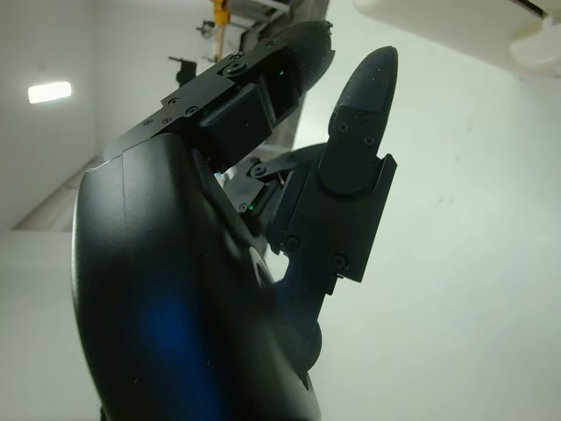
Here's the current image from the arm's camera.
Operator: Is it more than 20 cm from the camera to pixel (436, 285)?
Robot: Yep.
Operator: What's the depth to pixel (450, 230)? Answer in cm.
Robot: 26.1
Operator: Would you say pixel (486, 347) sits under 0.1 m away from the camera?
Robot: Nope.
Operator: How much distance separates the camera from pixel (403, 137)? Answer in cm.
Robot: 32.5
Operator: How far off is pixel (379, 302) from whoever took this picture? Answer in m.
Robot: 0.350
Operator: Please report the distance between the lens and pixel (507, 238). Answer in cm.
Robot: 21.2
